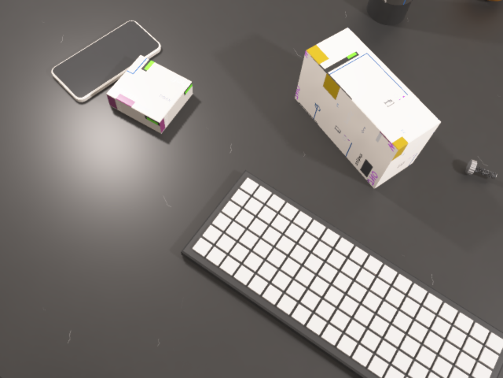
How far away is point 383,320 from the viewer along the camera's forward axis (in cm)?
57.5

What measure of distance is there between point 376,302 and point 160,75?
388mm

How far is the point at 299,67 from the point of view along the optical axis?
0.742 metres

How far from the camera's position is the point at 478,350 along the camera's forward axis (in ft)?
1.861

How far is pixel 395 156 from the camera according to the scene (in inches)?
23.39

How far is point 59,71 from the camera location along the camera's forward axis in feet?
2.307

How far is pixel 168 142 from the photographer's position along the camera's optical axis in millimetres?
676

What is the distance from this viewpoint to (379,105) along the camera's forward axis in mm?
602

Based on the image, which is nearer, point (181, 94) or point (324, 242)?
point (324, 242)

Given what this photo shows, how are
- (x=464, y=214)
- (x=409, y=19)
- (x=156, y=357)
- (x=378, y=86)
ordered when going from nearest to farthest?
(x=156, y=357), (x=378, y=86), (x=464, y=214), (x=409, y=19)

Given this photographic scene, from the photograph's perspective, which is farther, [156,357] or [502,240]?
[502,240]

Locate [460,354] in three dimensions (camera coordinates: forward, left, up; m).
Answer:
(0.564, -0.224, -0.177)

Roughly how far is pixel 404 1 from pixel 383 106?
0.769 feet

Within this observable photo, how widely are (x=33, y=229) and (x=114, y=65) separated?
0.803 feet

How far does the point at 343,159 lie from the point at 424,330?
0.230m

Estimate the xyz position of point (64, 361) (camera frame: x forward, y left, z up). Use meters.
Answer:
(0.552, 0.196, -0.180)

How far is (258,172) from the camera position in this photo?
26.18 inches
